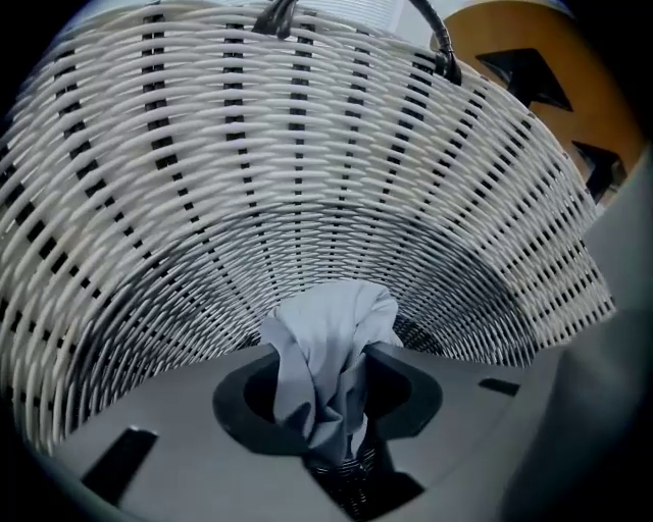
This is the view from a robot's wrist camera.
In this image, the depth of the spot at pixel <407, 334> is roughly 23.1cm.
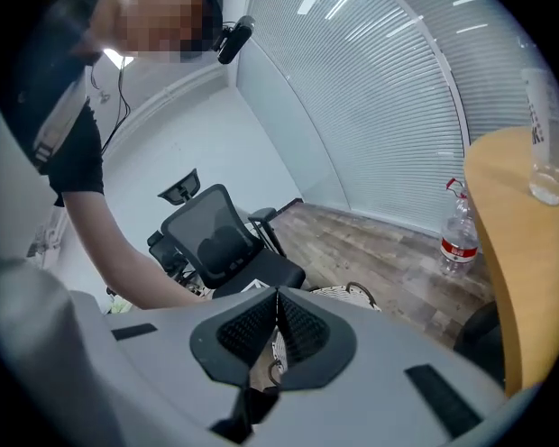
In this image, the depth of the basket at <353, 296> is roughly 42.9cm.
